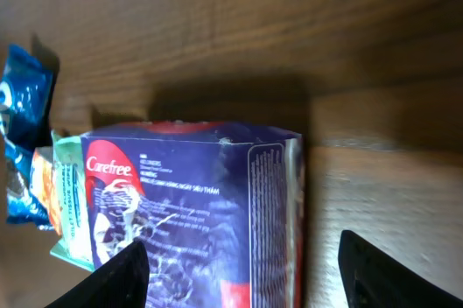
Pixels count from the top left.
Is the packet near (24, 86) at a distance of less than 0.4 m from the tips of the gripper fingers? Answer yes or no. Yes
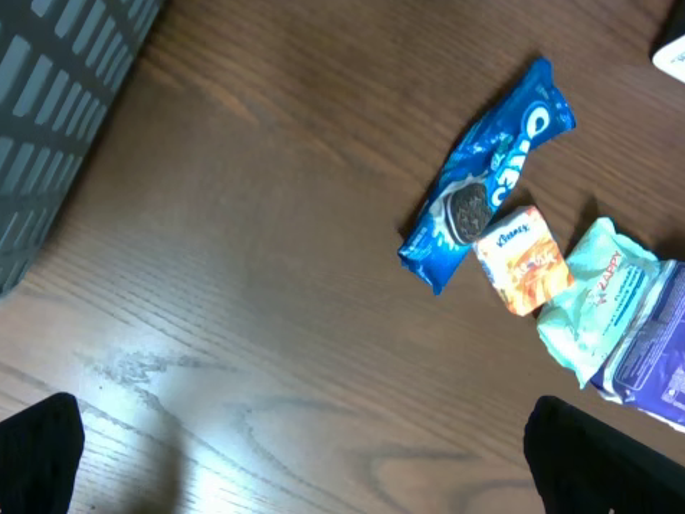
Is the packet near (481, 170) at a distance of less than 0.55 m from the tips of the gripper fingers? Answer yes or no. Yes
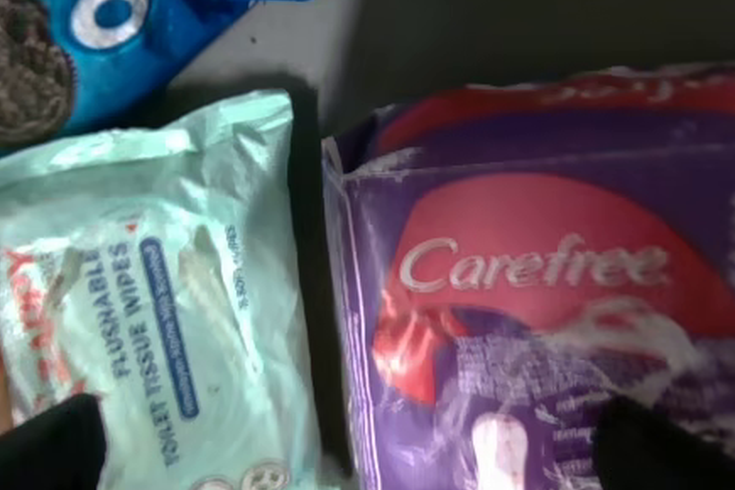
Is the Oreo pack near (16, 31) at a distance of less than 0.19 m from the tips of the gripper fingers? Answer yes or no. Yes
